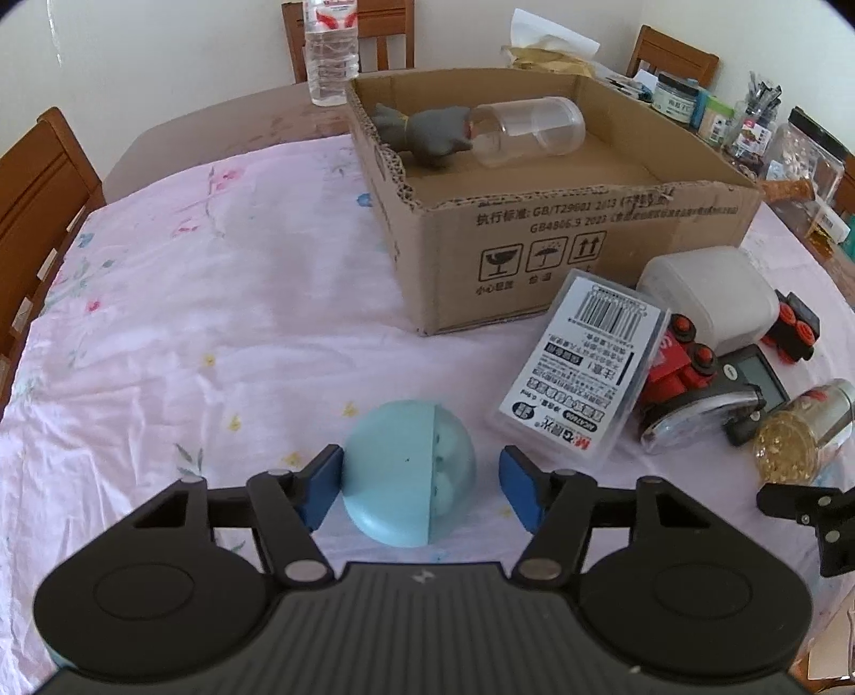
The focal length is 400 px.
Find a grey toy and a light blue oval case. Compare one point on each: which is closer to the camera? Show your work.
Grey toy: pixel (434, 133), depth ≈ 24.9 cm
Light blue oval case: pixel (407, 473), depth ≈ 13.2 cm
Depths: 13.2 < 24.9
Closer: light blue oval case
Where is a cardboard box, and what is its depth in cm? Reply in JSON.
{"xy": [482, 245], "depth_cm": 15.8}
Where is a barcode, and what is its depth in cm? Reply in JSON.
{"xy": [615, 315], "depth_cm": 16.3}
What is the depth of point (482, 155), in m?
0.276
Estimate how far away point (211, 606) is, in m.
0.046
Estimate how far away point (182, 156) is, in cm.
36.2
